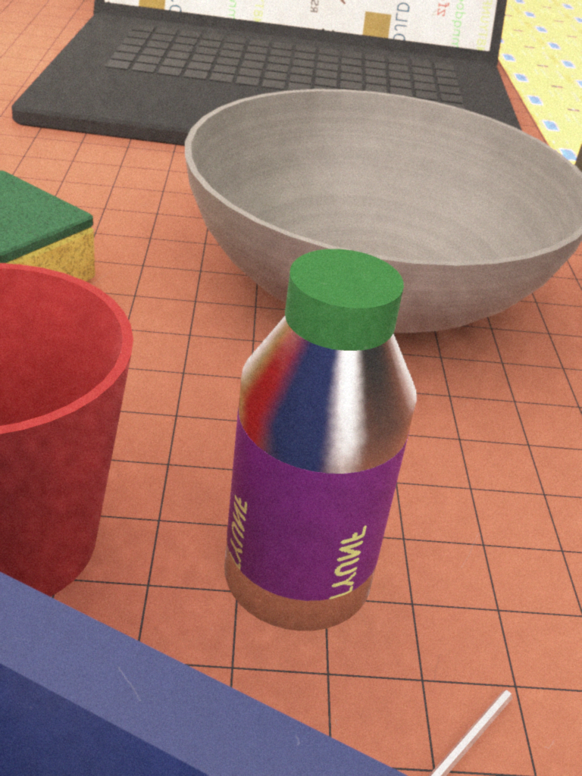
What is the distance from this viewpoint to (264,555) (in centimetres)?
26.5

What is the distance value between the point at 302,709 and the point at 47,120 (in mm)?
437

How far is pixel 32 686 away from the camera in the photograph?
0.12 meters

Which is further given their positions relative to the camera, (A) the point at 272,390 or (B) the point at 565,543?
(B) the point at 565,543

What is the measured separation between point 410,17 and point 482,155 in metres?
0.32

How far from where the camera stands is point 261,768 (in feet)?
0.38

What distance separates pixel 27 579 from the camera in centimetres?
26.7

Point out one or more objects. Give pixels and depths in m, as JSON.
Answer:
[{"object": "bottle", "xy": [319, 444], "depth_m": 0.234}, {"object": "bowl", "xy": [387, 196], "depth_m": 0.503}]

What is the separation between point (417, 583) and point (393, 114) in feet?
0.97

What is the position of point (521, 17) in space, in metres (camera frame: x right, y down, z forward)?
(0.913, -1.465, 3.508)

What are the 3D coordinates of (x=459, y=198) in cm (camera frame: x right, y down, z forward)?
(9.4, -10.5, 49.2)

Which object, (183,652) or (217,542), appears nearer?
(183,652)

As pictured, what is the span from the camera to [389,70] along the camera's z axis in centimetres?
70.4

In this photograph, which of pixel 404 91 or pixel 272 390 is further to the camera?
pixel 404 91

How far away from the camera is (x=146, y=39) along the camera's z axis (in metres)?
0.70

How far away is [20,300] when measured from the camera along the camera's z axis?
28.4 centimetres

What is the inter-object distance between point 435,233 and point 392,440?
27.3 centimetres

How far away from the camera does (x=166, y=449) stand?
0.34m
